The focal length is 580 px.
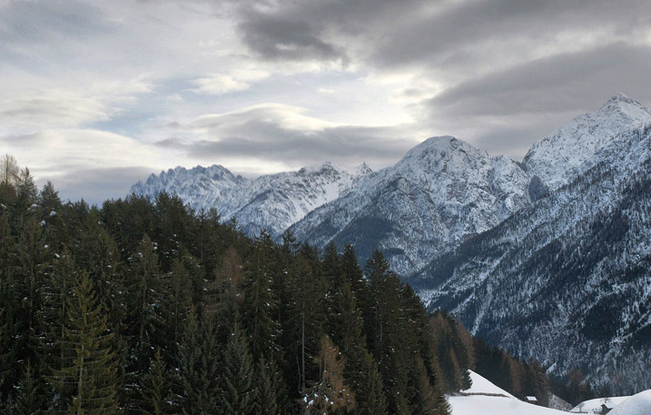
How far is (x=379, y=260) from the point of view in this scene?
61191 mm

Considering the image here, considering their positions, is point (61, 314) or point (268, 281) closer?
point (61, 314)

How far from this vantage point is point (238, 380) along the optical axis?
37246 millimetres

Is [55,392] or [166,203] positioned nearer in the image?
[55,392]

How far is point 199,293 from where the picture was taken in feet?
147

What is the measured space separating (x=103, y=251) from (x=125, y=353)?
7845 millimetres

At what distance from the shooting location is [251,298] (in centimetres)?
4332

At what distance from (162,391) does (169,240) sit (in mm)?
24655

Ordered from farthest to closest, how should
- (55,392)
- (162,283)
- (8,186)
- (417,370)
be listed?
(8,186)
(417,370)
(162,283)
(55,392)

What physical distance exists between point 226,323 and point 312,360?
6.96m

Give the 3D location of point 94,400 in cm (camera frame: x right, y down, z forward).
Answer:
(-1325, 1117, 3348)

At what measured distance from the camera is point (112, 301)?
1565 inches

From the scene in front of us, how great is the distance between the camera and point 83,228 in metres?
58.0

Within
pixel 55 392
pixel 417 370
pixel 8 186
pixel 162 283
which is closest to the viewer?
pixel 55 392

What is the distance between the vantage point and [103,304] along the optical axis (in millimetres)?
36898

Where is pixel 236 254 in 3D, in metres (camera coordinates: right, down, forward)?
(-7.11, 3.85, 46.62)

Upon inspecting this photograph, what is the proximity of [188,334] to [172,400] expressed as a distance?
4.22 metres

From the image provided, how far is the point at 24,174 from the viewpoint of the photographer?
75.5 m

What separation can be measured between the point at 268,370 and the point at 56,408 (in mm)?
13628

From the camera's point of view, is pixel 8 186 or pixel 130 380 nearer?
pixel 130 380

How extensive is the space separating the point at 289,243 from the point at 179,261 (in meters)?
29.3

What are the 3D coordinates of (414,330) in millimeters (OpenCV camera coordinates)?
(10400, 14381, 67111)

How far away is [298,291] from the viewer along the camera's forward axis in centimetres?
4558
